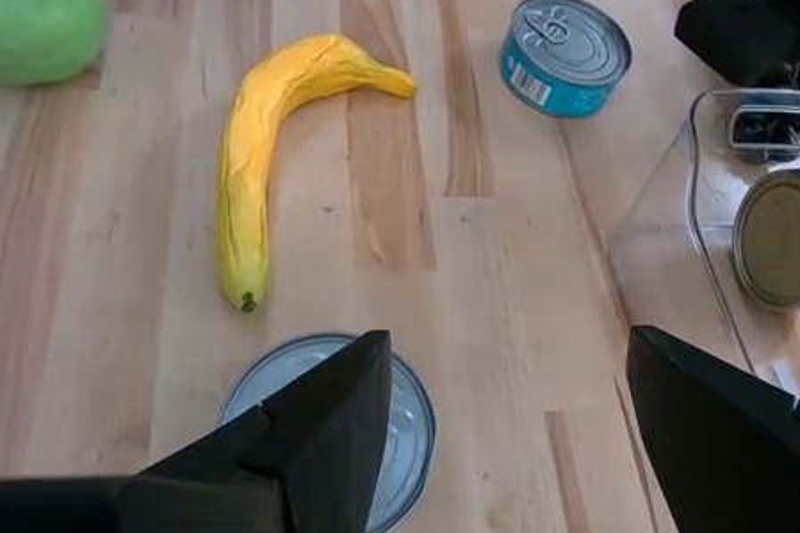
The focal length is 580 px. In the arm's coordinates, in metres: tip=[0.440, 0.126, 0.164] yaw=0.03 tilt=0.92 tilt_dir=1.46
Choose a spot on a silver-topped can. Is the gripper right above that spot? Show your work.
Silver-topped can: at (407, 441)
Where the gripper would land: (421, 503)
Gap right in the image ~ -0.010 m
Gap up in the image ~ 0.019 m
Image right, in the arm's axes = (cos(yaw), sin(yaw)) = (cos(0.03), sin(0.03)) = (1.000, 0.030)
Image up, in the arm's axes = (-sin(yaw), cos(yaw)) = (-0.030, 1.000)
Move = gap right * image right + gap up * image up = -0.010 * (1.000, 0.030) + 0.019 * (-0.030, 1.000) = (-0.011, 0.019) m
Target = tip + move = (0.440, 0.126) + (-0.011, 0.019) = (0.429, 0.145) m
Length of the move = sqrt((-0.011)**2 + 0.019**2) = 0.022 m
Lined up (within 0.02 m)? 0.022 >= 0.02, so no
